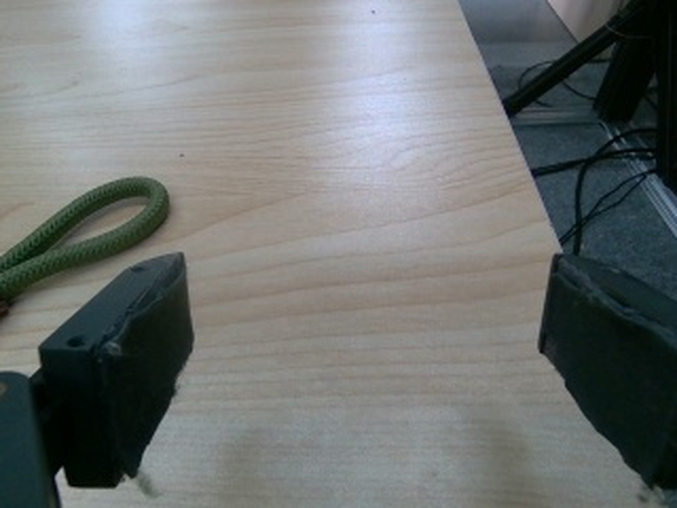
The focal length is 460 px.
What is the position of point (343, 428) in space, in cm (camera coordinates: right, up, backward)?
(0.1, -4.4, -11.6)

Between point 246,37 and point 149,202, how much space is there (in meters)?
0.14

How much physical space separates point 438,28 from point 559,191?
3.060 feet

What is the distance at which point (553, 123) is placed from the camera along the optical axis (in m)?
1.24

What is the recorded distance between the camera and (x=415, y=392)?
4.78 inches

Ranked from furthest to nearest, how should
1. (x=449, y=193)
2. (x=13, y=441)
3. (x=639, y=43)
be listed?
(x=639, y=43)
(x=449, y=193)
(x=13, y=441)

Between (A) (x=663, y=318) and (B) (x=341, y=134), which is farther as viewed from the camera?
(B) (x=341, y=134)

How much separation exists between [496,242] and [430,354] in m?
0.05

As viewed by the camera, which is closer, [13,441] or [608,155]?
[13,441]

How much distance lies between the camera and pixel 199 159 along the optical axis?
0.627 feet

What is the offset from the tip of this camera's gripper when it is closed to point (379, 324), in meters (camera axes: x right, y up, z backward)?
(0.006, -0.012, -0.023)

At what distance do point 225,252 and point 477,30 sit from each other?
1845mm

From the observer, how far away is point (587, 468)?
10.8cm

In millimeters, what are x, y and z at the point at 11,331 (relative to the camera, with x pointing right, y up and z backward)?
(-102, -24, -139)

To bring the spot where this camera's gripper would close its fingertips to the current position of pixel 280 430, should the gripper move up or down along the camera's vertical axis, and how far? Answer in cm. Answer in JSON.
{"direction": "down", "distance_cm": 3.6}

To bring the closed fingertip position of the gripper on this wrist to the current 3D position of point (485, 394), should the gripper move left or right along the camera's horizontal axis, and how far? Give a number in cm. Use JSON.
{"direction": "right", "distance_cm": 3.2}

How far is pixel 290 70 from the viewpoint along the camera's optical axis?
23.6cm

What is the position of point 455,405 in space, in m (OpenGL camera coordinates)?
(0.030, -0.039, -0.119)

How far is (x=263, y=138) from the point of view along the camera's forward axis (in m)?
0.20

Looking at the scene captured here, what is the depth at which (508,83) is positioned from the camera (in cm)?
144.8

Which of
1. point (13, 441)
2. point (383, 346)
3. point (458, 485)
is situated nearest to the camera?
point (13, 441)

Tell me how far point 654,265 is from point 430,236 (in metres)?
0.97

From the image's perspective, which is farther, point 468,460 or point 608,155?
point 608,155

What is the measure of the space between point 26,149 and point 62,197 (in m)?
0.05

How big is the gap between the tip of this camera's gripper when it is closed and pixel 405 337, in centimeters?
2.8

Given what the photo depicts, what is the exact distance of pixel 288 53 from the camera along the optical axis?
0.25 metres

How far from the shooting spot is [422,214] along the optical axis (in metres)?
0.16
